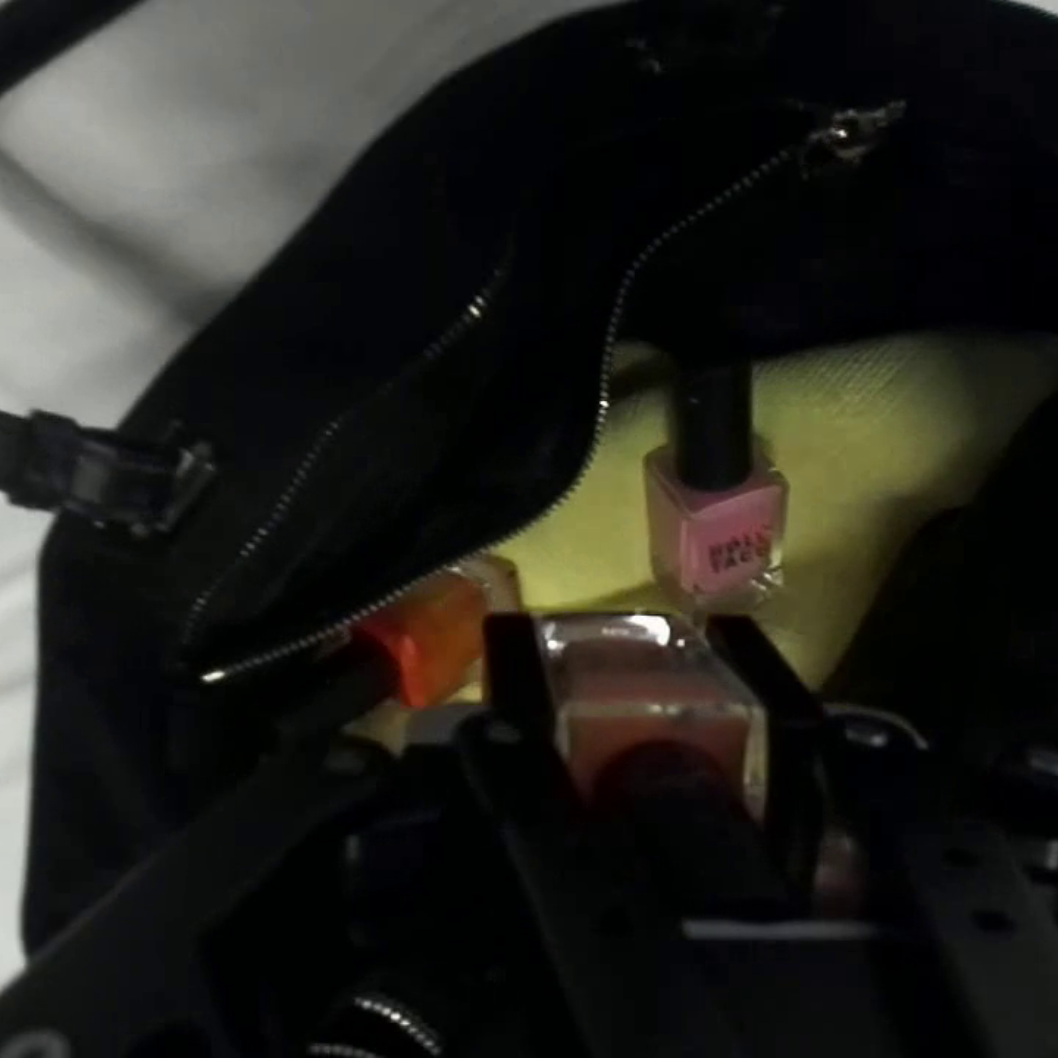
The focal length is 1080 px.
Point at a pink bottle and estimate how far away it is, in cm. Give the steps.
Location: (716, 537)
Edge pixels: (647, 493), (788, 486)
Size in pixels = √((788 − 647)² + (493 − 486)²) = 141 px
Actual size ≈ 3.3 cm
Depth = focal length × actual size ÷ size in pixels = 1080 × 3.3 ÷ 141 = 25.3 cm
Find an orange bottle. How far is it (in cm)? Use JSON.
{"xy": [437, 641], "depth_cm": 27.7}
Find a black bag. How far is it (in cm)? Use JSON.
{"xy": [350, 398], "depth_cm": 22.3}
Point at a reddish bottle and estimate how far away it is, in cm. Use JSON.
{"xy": [651, 711], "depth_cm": 13.7}
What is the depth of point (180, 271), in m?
0.283
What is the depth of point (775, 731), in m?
0.137
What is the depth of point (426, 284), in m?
0.213
